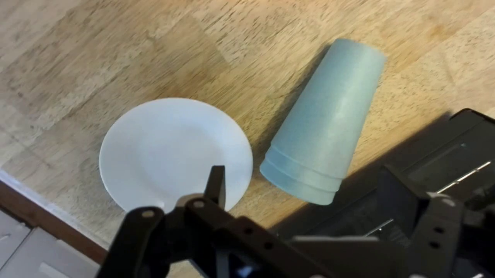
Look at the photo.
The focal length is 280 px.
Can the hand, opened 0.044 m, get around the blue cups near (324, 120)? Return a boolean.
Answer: False
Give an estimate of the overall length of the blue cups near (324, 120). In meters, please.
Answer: 0.158 m
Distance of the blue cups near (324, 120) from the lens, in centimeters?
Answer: 27.1 cm
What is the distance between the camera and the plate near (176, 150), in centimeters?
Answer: 32.9 cm
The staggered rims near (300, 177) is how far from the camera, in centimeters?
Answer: 27.5 cm
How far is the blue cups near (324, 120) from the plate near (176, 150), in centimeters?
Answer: 17.0 cm
